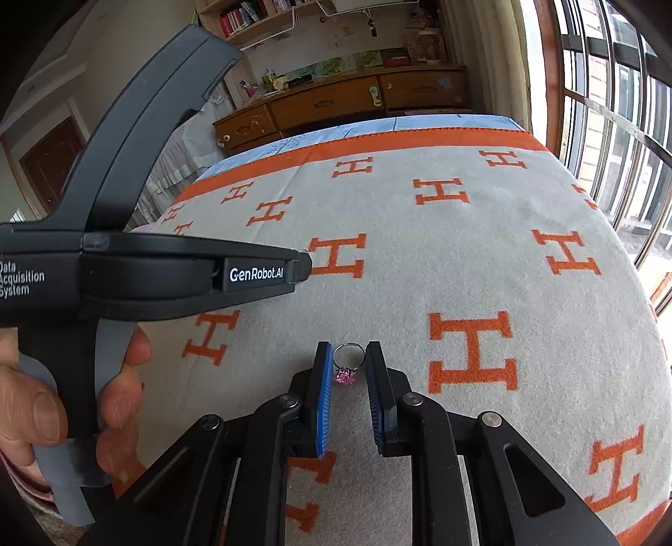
What's the depth of the wooden dresser at <336, 105> in this frame? Use centimetres.
The wooden dresser at <336, 105> sits about 86.9 centimetres away.
Give the depth of the surface at <244, 489> relative to the camera. Use centimetres.
Roughly 4.2 centimetres from the viewpoint.
What's the depth of the surface at <243, 459> in this frame? Use centimetres.
Roughly 5.1 centimetres.
Estimate the camera's range to the blanket at <420, 261>. Use centimetres.
16.2 centimetres, roughly.
Range to the pink stone at <346, 373>? Use centimetres.
I'd say 12.0 centimetres.
how far away is the surface at <517, 275> from the camera in this shot
Use centimetres.
It's about 13.5 centimetres away.
What's the distance to the surface at <353, 472> from the camera position? Use centimetres.
That's 9.5 centimetres.
